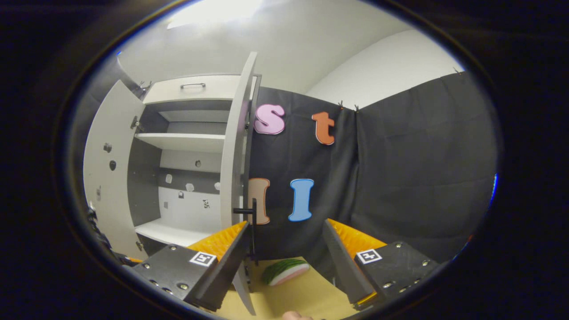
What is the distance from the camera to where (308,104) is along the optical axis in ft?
3.042

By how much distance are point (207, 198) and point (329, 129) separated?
35.37 inches

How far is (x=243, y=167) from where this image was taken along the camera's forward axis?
384 mm

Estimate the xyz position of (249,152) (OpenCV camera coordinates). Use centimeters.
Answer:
(-10.2, -3.5, 39.2)

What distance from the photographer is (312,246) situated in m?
0.807

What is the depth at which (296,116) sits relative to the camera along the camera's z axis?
875 mm

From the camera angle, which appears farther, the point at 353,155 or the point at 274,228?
the point at 353,155

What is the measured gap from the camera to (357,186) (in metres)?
0.910

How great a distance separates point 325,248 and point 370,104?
50.09 inches

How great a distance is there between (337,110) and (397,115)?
18.57 inches

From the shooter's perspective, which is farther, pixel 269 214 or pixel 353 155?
pixel 353 155

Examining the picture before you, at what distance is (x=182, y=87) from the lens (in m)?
0.356

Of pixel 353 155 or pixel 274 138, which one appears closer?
pixel 274 138

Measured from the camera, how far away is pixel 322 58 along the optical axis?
124.4cm

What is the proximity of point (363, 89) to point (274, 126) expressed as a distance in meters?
0.984

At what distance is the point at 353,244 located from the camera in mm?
89

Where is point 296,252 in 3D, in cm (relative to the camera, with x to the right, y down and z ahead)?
(7.3, 67.1, 77.6)
